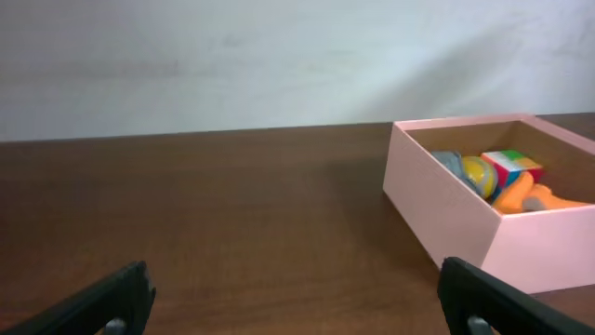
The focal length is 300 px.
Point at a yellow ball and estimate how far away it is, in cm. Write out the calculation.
Pixel: (480, 171)
Edge pixels: (470, 156), (493, 191)
Span in the image = sqrt((493 - 470)^2 + (191 - 156)^2) = 42 px
True span ≈ 5.0 cm
Depth = focal length * true span / span in the image = 300 * 5.0 / 42 = 35.7 cm
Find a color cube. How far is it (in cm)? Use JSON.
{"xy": [509, 161], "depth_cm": 38.9}
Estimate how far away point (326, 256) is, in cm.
32.7
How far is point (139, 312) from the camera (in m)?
0.09
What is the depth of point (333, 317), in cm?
26.4
